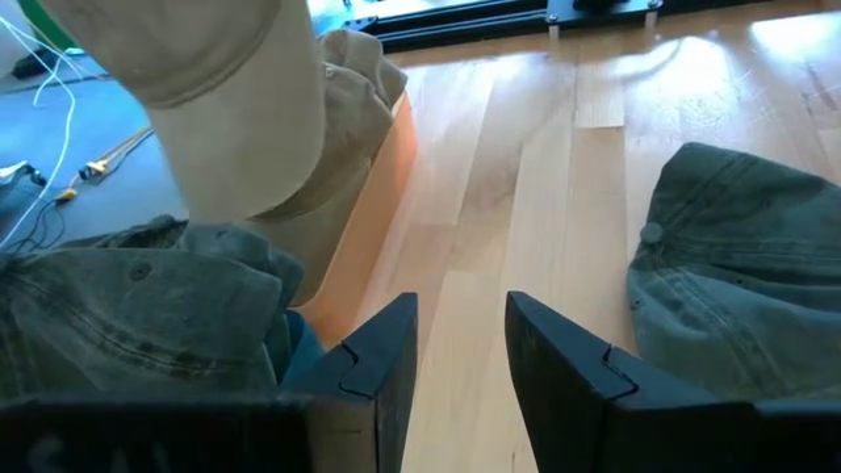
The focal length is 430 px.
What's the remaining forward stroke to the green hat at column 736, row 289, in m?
0.12 meters
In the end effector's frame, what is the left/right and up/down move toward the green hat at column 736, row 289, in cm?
right: 17 centimeters, down: 5 centimeters
